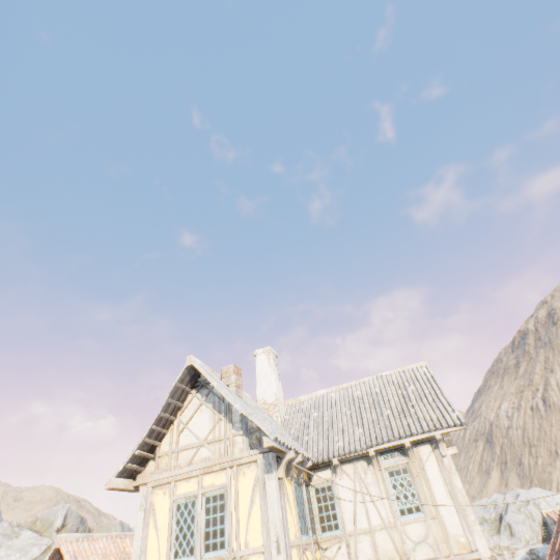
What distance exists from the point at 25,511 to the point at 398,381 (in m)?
95.0

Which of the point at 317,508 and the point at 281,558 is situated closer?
the point at 281,558

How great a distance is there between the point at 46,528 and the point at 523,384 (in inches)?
3210

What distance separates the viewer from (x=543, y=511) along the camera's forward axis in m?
17.6

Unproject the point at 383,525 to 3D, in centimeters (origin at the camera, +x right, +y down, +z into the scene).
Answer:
(304, 718, 983)

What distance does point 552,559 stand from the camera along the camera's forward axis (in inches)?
488

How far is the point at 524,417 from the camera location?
5868 cm

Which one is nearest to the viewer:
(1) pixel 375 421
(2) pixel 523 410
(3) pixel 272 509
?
(3) pixel 272 509

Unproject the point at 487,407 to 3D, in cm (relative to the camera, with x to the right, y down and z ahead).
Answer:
(4798, 2931, 7548)

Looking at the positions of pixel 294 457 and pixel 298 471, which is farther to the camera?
pixel 298 471

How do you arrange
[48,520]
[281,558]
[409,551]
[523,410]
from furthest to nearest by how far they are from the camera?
[523,410] > [48,520] > [409,551] > [281,558]

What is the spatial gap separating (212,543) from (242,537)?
810mm

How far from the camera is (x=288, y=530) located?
8435 mm

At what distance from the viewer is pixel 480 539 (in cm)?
897

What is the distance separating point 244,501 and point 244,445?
4.19ft

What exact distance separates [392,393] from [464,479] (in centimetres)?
6898

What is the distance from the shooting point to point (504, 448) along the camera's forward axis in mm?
58171

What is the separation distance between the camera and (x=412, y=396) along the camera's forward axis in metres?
12.2

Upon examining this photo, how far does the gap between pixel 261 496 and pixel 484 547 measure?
20.2ft

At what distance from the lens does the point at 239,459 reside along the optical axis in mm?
9274

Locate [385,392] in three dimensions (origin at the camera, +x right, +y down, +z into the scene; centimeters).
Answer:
(417, 444, 1304)

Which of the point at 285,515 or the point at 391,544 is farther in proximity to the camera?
the point at 391,544

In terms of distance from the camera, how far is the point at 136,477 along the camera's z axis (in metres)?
10.1
